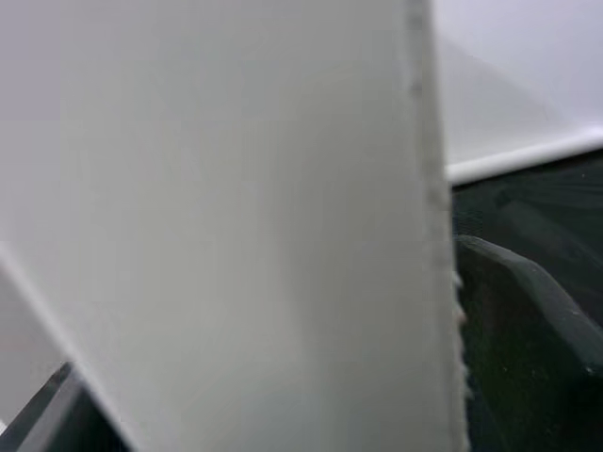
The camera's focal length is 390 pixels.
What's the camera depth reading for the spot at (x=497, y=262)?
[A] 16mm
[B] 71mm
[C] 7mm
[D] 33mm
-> B
